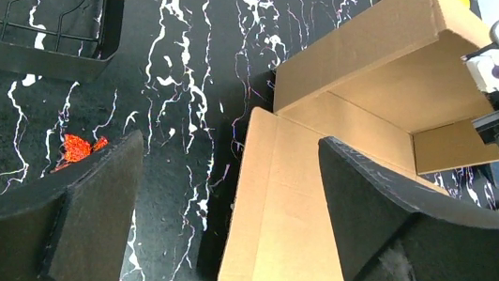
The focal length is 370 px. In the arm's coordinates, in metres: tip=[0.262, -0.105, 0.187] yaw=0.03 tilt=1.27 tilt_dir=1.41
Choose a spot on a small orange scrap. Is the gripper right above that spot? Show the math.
Small orange scrap: pixel (79, 148)
Spot straight below the gripper: (115, 182)
Error right in the image ≈ -0.031 m
Error up in the image ≈ 0.024 m
Image right, in the arm's axes = (cos(yaw), sin(yaw)) = (cos(0.03), sin(0.03)) = (1.000, 0.030)
Image up, in the arm's axes = (-sin(yaw), cos(yaw)) = (-0.030, 1.000)
Move = error right * image right + error up * image up = -0.031 * (1.000, 0.030) + 0.024 * (-0.030, 1.000) = (-0.032, 0.023) m
New position = tip + move = (0.262, -0.105) + (-0.032, 0.023) = (0.230, -0.082) m
Length of the move = sqrt((-0.032)^2 + 0.023^2) = 0.039 m
Lined up (within 0.02 m)? 0.039 >= 0.02, so no
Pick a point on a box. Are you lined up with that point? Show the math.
Box: pixel (385, 85)
Spot straight below the gripper: (115, 182)
Error right in the image ≈ 0.265 m
Error up in the image ≈ 0.119 m
Image right, in the arm's axes = (cos(yaw), sin(yaw)) = (cos(0.03), sin(0.03)) = (1.000, 0.030)
Image up, in the arm's axes = (-sin(yaw), cos(yaw)) = (-0.030, 1.000)
Move = error right * image right + error up * image up = 0.265 * (1.000, 0.030) + 0.119 * (-0.030, 1.000) = (0.261, 0.127) m
New position = tip + move = (0.262, -0.105) + (0.261, 0.127) = (0.523, 0.022) m
Length of the move = sqrt(0.261^2 + 0.127^2) = 0.290 m
Lined up (within 0.02 m)? 0.290 >= 0.02, so no
